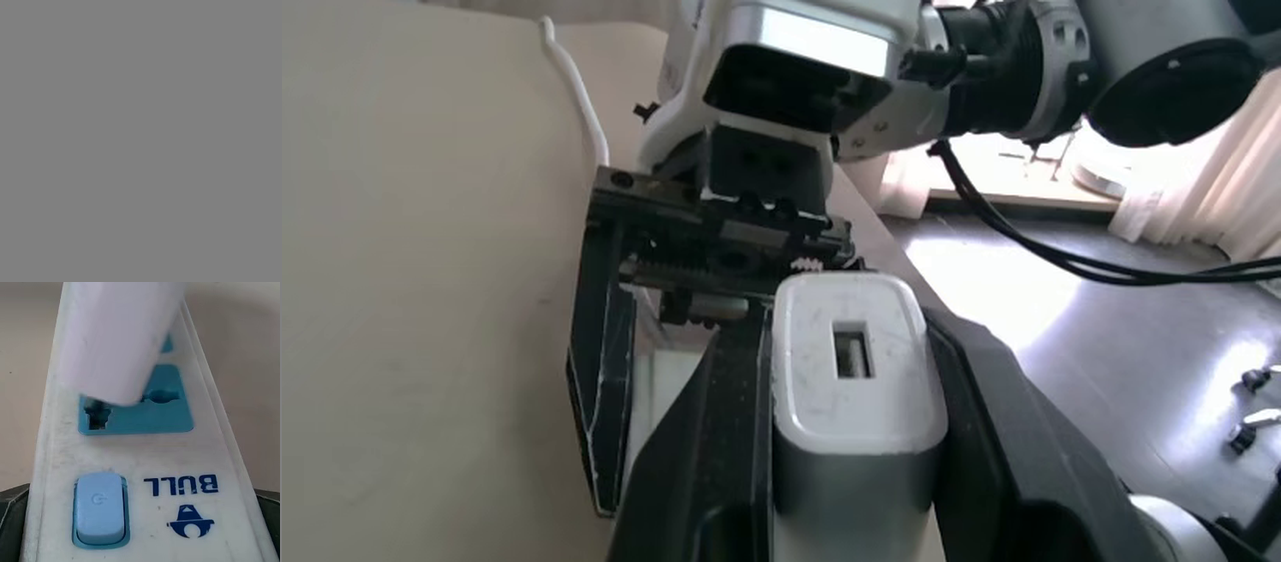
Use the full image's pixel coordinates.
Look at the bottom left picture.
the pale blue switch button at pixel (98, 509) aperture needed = 12 mm
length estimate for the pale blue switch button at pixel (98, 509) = 18 mm
